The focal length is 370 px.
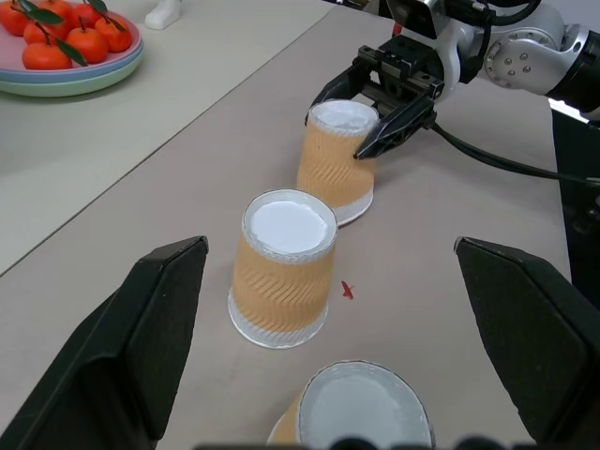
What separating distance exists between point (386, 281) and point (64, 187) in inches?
11.36

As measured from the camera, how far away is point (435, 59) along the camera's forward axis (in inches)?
11.80

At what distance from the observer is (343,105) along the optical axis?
29.6cm

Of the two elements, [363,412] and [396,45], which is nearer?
[363,412]

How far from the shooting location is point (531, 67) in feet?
1.023

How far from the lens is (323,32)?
2.068 ft

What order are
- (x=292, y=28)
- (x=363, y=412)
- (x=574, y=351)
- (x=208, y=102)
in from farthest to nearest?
(x=292, y=28) → (x=208, y=102) → (x=363, y=412) → (x=574, y=351)

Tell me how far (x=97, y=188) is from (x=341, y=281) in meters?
0.228

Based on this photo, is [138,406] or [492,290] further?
[492,290]

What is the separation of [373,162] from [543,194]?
21.4cm

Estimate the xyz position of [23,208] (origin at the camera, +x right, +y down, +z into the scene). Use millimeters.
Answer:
(-226, -15, 303)

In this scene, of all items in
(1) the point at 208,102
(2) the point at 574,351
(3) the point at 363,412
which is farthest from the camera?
(1) the point at 208,102

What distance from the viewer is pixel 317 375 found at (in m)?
0.156

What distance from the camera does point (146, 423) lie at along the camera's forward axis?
67mm

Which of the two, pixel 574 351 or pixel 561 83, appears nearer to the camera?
pixel 574 351

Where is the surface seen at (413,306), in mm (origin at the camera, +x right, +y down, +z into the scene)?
(87, 60, 278)

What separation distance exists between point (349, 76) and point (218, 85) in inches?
8.24

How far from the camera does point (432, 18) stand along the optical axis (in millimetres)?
273

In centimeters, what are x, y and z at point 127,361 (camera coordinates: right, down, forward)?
(-2.7, 2.2, 5.9)

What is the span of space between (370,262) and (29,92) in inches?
15.49

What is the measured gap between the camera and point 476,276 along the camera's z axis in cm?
9.2

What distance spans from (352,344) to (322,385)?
0.103 metres

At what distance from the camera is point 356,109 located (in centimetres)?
29.2
